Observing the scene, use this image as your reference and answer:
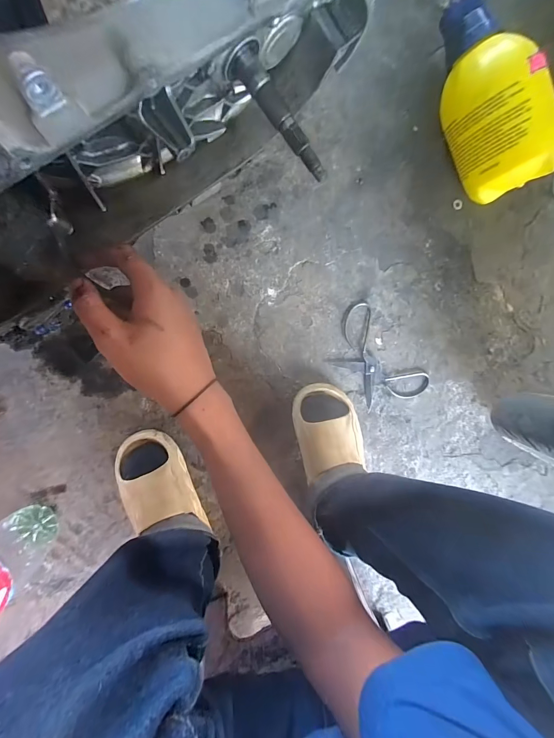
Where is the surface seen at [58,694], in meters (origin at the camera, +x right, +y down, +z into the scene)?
(-0.101, 0.150, 0.153)

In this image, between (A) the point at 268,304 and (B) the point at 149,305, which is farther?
(A) the point at 268,304

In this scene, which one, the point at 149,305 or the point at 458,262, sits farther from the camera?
the point at 458,262

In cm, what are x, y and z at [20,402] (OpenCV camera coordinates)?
(-41.3, 5.2, 50.8)

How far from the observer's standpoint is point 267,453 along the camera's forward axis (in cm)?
58.6

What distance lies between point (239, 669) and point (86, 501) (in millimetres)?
340

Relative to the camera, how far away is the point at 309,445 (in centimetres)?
53.1

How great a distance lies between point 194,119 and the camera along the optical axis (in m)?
0.280

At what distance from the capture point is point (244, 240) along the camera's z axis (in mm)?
520

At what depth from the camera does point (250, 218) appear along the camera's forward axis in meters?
0.514

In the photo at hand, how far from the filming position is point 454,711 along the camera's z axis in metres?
0.193

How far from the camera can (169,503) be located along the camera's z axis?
1.618 ft

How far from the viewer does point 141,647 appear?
0.622 ft

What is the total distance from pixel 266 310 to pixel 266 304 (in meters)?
0.011

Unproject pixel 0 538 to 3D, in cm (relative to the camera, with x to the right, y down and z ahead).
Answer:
(-43.5, 26.4, 50.5)

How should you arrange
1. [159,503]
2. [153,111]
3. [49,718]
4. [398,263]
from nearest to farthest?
1. [49,718]
2. [153,111]
3. [159,503]
4. [398,263]

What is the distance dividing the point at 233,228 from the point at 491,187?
40.5 centimetres

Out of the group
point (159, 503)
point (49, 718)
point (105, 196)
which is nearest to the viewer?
point (49, 718)

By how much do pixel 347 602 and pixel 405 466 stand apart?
39.4 cm

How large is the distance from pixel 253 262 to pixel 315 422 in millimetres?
285

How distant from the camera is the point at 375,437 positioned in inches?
23.74

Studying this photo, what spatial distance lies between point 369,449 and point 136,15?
60.8 cm

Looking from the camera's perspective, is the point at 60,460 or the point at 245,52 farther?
the point at 60,460
